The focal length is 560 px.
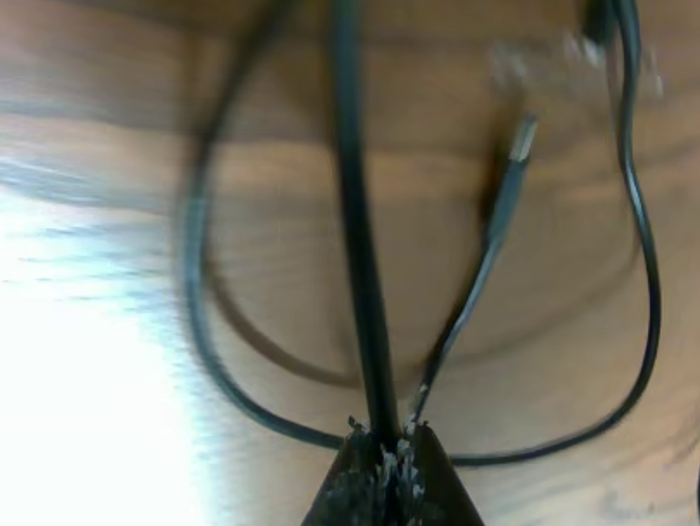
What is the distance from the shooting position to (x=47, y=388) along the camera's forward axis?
0.155m

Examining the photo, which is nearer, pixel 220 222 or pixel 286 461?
pixel 220 222

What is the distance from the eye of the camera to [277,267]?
169mm

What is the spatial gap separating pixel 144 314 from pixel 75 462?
5.1 cm

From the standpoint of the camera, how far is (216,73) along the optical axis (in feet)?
0.463

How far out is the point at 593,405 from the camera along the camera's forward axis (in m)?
0.268

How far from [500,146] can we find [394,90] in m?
0.045

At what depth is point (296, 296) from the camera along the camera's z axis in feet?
0.577

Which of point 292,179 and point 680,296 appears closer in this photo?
point 292,179

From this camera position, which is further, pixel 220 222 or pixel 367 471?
pixel 220 222

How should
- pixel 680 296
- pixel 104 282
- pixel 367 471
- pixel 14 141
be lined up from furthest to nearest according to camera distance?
pixel 680 296 > pixel 104 282 > pixel 14 141 > pixel 367 471

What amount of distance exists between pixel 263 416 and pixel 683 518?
34.6 cm

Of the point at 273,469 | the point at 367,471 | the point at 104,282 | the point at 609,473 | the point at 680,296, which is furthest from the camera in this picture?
the point at 609,473

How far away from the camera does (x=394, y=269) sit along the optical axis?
187 millimetres

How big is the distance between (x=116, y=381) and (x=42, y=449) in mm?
27

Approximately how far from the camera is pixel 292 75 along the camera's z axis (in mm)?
149

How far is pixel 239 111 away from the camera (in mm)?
147

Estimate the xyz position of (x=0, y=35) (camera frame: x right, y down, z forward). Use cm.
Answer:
(-7.3, -4.7, 12.1)

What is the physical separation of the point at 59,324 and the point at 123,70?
0.220 feet

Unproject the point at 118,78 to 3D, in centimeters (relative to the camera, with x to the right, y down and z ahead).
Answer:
(-5.3, -4.2, 13.3)

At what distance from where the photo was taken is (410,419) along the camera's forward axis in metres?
0.217

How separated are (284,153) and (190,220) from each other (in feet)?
0.102

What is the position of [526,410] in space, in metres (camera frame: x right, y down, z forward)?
(0.079, 0.066, 0.246)
